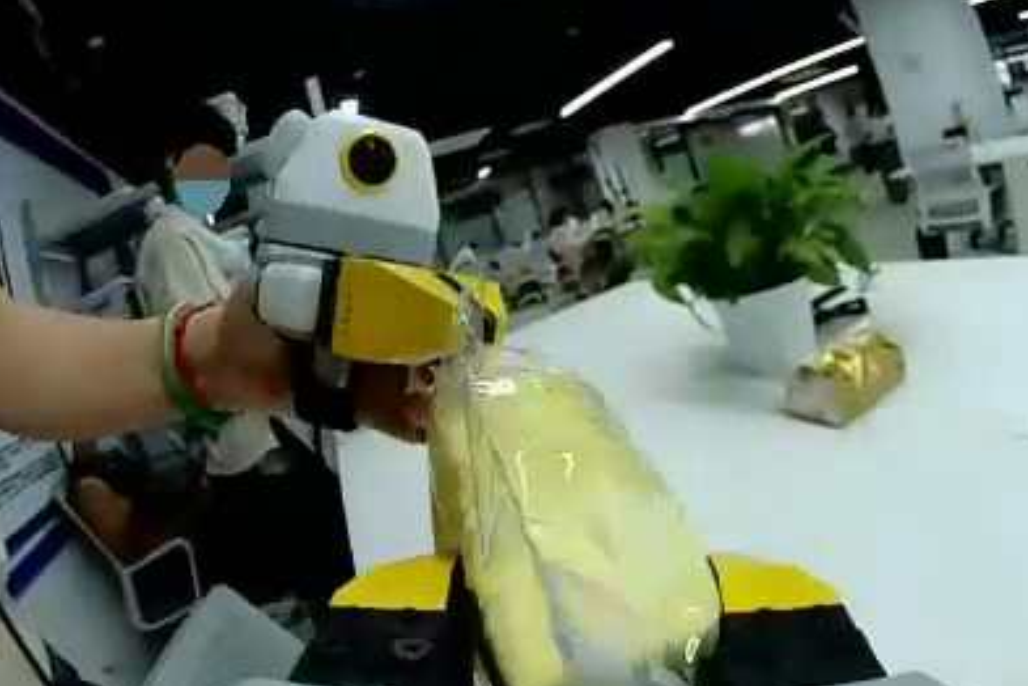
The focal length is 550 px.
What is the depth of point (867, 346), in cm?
59.6
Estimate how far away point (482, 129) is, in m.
5.275
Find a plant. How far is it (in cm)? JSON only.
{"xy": [754, 231], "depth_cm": 71.4}
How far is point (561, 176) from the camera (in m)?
5.380
